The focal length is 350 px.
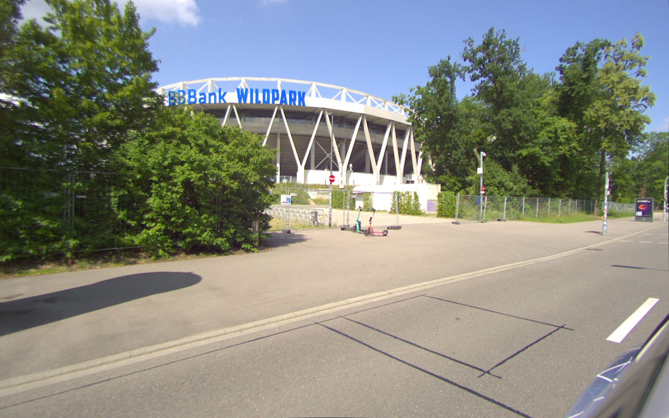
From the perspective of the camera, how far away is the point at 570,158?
42959 millimetres

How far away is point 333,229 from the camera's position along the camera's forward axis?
58.9ft

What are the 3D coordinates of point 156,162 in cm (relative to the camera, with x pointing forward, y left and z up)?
(963, 481, 115)

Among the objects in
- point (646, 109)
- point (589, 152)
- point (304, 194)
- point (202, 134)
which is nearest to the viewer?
point (202, 134)

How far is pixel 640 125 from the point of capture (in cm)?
3564

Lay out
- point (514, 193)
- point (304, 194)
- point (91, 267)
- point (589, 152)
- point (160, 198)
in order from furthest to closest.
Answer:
point (304, 194) → point (589, 152) → point (514, 193) → point (160, 198) → point (91, 267)

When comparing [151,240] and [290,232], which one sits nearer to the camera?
[151,240]

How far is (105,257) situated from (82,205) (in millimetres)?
1262

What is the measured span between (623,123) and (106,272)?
46381 mm

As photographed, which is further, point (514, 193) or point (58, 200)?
point (514, 193)

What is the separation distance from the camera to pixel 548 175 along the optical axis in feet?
139

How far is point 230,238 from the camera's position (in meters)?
9.80

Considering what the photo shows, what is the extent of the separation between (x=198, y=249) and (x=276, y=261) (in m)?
2.46

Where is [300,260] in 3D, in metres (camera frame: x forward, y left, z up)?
(8.88, 0.76, -1.37)

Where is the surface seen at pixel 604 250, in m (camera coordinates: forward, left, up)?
(12.68, -10.08, -1.61)

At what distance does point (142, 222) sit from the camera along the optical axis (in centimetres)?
866

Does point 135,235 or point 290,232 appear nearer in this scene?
point 135,235

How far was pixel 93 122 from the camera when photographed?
7.82m

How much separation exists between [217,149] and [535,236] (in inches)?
612

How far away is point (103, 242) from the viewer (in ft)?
26.4

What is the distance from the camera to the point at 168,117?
9.11m

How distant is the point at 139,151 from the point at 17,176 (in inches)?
95.1

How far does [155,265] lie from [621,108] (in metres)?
46.5
